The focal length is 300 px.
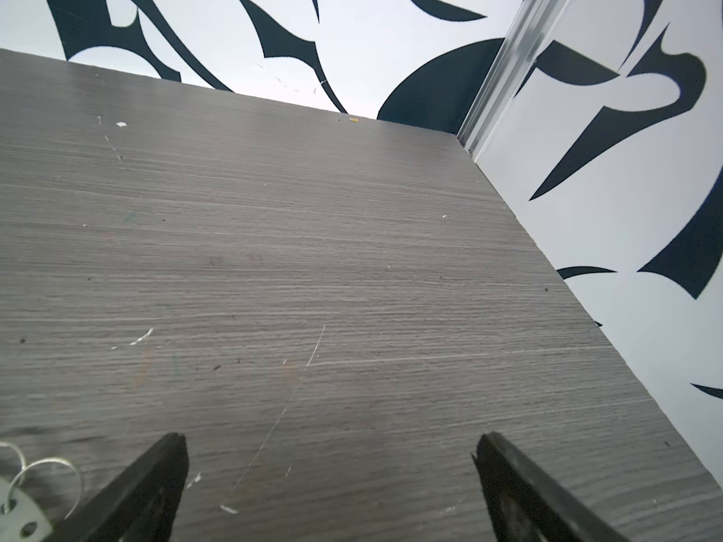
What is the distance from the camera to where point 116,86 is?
0.968 feet

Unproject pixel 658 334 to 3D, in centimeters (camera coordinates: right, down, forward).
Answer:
(26.1, 5.3, 29.4)

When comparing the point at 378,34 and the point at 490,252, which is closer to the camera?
the point at 490,252

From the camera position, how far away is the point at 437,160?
15.54 inches

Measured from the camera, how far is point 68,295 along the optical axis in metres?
0.151

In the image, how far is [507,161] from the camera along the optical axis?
463 millimetres

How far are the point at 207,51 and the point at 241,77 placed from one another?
0.044m

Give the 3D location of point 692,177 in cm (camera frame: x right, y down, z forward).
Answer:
(27.2, -7.2, 27.9)

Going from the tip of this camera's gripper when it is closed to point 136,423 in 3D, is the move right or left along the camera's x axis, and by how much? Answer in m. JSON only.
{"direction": "left", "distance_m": 0.091}

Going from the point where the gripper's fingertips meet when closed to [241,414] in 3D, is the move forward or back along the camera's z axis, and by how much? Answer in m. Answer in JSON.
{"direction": "forward", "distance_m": 0.050}

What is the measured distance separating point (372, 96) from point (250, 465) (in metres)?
0.443

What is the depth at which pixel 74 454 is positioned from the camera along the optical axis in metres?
0.113

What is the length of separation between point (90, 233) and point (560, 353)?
33.6cm

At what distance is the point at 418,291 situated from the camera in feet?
0.774

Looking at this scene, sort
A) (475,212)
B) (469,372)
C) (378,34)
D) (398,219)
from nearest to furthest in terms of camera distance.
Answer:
(469,372) → (398,219) → (475,212) → (378,34)

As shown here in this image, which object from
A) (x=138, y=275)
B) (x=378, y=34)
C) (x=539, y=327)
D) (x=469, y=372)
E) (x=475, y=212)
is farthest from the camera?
(x=378, y=34)

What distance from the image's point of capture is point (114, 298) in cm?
15.8

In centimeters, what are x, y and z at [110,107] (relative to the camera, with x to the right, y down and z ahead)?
(-24.0, -14.7, 27.0)

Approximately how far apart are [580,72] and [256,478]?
0.481m

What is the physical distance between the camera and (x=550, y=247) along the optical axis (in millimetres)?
394

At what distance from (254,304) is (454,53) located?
0.428 meters

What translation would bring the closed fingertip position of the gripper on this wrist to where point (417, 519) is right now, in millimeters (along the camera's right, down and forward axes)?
(35, 54, 46)

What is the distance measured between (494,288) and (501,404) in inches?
3.90

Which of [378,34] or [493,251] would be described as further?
[378,34]

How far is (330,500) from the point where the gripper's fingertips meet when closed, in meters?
0.059

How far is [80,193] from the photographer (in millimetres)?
196

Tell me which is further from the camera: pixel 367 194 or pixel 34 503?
pixel 367 194
